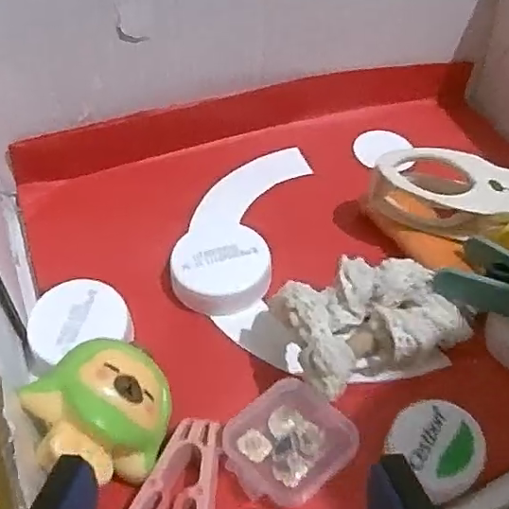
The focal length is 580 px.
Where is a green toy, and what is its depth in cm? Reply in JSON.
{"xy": [102, 410], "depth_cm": 15.9}
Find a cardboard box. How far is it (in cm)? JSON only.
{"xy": [211, 22], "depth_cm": 23.1}
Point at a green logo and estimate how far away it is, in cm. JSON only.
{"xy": [455, 451], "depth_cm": 16.4}
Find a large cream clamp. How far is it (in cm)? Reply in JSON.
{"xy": [485, 192], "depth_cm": 21.8}
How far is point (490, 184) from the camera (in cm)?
22.6
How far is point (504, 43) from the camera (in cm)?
26.9
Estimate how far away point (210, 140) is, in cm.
27.6
